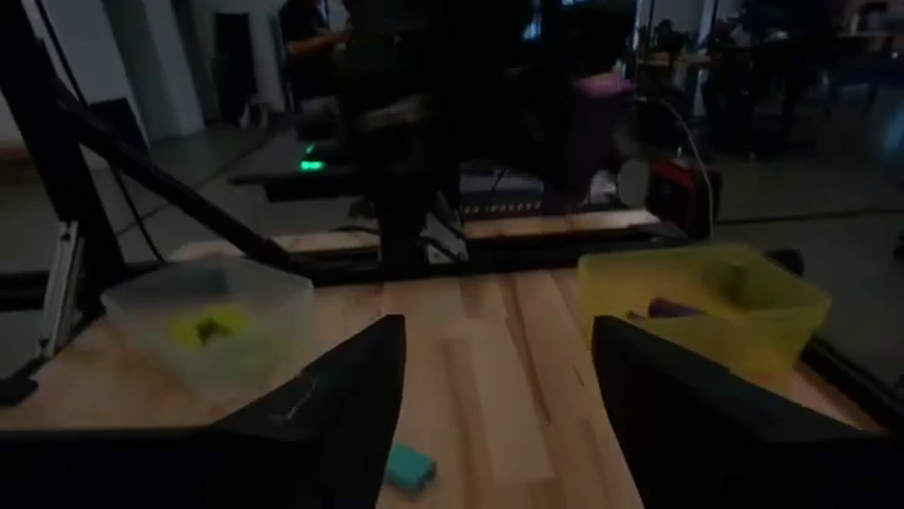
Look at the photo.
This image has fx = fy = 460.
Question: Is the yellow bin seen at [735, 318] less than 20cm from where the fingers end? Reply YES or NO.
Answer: NO.

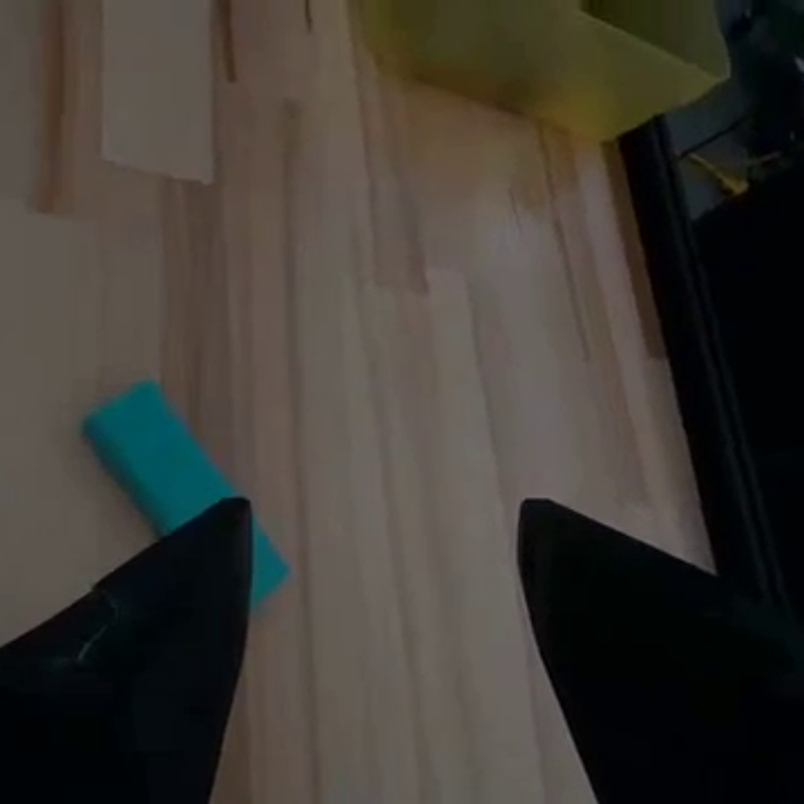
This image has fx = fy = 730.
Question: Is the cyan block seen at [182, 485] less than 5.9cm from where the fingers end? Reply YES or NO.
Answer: NO.

